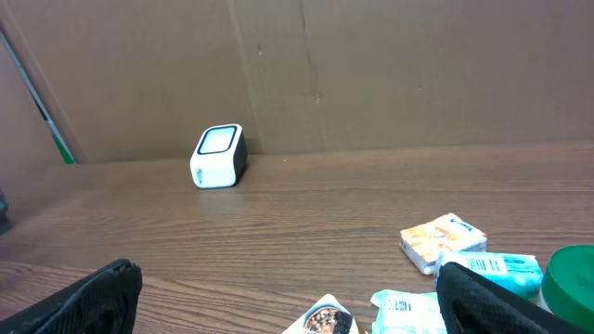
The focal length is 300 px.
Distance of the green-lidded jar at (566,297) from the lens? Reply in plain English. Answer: Somewhere near 18.4 cm.
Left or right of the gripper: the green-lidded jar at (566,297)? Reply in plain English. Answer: For the green-lidded jar at (566,297), it's right.
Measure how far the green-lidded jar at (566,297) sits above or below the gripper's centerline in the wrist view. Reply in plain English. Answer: A correction of 7.9 cm down.
